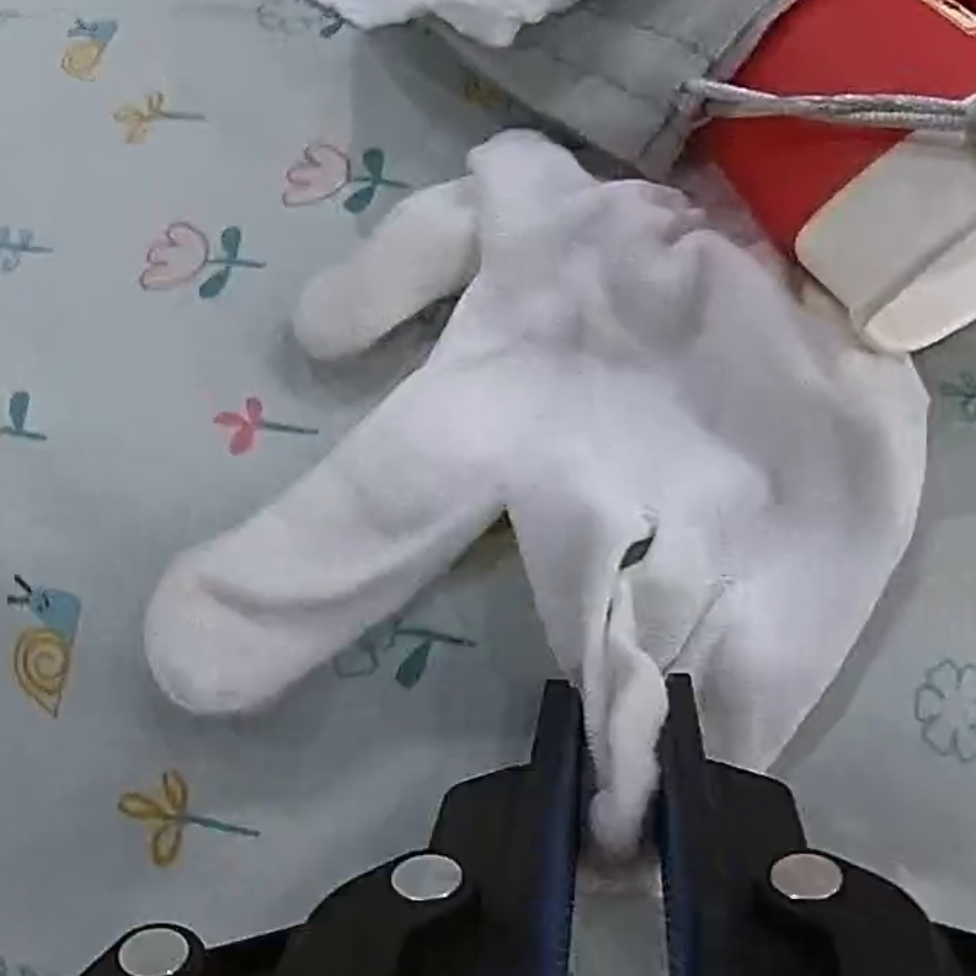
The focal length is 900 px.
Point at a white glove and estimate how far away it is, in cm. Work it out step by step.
Location: (704, 469)
Endpoints: (366, 417), (846, 657)
Size in pixels = √((846 − 366)² + (657 − 417)²) = 537 px
Physical size ≈ 8.0 cm
Distance from the camera = focal length × physical size ÷ size in pixels = 900 × 8.0 ÷ 537 = 13.4 cm
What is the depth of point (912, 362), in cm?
15.5
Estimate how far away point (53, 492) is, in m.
0.13
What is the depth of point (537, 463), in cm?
12.8
